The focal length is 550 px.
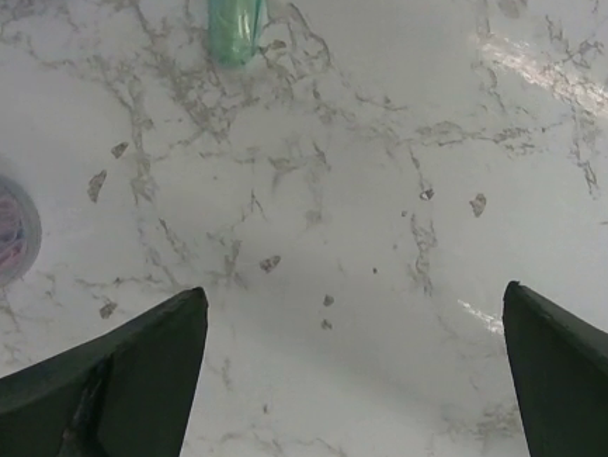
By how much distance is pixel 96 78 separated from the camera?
0.270 m

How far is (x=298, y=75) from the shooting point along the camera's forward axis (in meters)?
0.258

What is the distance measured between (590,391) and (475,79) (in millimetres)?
189

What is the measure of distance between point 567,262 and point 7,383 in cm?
23.8

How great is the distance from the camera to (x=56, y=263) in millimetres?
284

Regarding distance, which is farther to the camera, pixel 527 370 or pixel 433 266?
pixel 433 266

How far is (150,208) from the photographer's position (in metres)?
0.275

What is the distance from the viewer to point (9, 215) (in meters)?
0.264

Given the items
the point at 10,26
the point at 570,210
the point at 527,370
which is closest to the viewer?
the point at 527,370

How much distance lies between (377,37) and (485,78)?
5.3 centimetres

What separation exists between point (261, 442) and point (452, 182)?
0.534ft

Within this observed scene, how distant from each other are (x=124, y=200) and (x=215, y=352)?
87 millimetres

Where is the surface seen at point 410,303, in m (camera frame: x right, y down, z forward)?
(0.052, 0.036, 0.266)

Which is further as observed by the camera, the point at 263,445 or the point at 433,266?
the point at 263,445

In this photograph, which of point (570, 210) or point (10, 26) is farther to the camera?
point (10, 26)

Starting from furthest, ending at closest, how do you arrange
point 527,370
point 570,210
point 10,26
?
point 10,26 > point 570,210 > point 527,370

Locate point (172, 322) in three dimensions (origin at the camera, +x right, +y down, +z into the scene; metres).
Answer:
(-0.029, 0.021, 0.126)

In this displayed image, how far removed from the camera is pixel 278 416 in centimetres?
28.1

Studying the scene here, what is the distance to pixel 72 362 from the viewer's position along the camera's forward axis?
100mm

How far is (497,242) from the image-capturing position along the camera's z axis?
257 millimetres

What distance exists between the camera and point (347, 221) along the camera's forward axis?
26.4cm

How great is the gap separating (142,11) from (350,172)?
122 mm

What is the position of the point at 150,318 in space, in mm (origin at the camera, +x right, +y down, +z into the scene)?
(-33, 20, 124)
